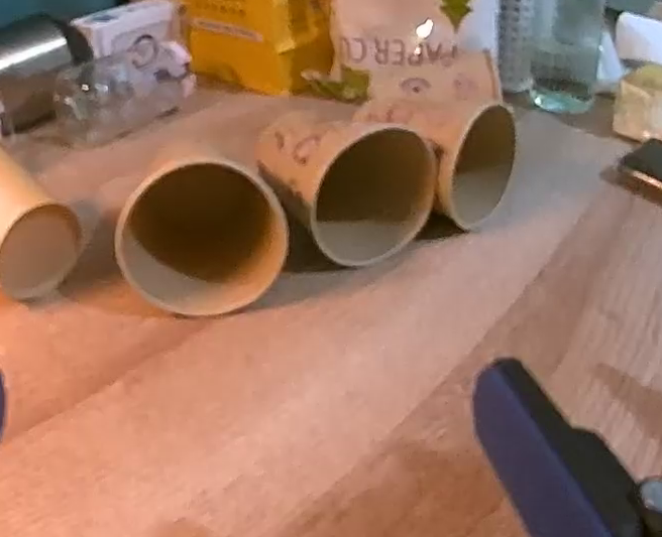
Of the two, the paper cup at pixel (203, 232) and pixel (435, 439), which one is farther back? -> The paper cup at pixel (203, 232)
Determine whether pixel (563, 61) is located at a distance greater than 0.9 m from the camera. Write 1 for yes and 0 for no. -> 0
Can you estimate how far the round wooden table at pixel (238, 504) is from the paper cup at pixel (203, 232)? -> 0.156 m
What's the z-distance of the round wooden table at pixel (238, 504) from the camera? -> 0.196 m
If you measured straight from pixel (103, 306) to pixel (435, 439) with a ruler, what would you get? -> 0.162 m
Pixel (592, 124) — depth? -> 0.483 m
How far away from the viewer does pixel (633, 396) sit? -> 0.240 m
